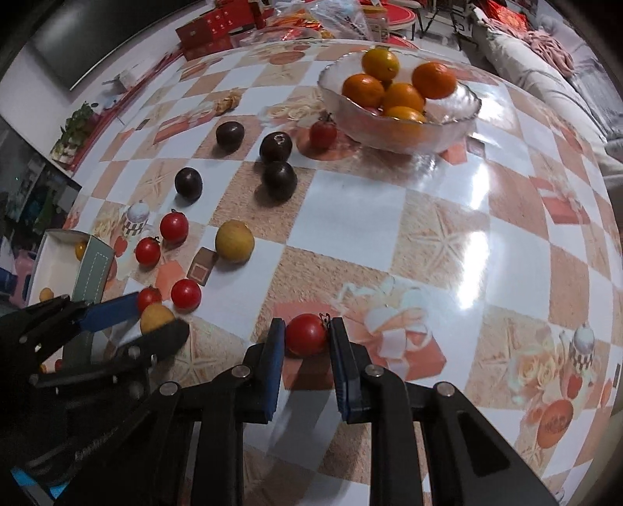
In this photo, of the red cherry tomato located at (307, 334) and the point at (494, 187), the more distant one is the point at (494, 187).
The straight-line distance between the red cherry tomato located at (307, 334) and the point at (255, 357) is 3.2cm.
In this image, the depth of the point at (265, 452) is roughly 11.1cm.
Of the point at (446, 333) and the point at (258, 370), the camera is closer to the point at (258, 370).
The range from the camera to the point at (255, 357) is 8.8cm.
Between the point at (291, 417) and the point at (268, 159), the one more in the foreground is the point at (291, 417).
